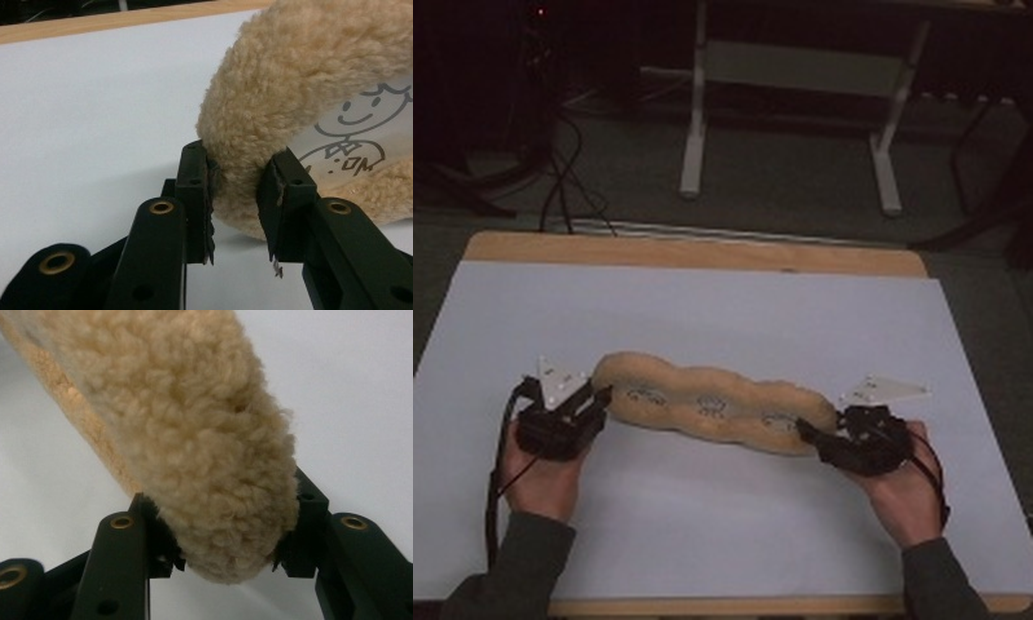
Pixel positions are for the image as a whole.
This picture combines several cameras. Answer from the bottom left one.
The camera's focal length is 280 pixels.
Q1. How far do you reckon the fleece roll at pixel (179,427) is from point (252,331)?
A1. around 23.9 centimeters

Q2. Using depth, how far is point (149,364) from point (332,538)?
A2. around 6.0 centimeters

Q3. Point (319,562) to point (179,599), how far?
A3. around 9.5 centimeters

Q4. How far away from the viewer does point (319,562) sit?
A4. around 7.7 centimeters

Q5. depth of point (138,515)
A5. around 7.6 centimeters

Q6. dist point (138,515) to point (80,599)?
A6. around 3.0 centimeters

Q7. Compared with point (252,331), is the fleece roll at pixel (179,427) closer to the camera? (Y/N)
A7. Y

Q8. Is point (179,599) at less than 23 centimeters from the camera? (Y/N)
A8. Y

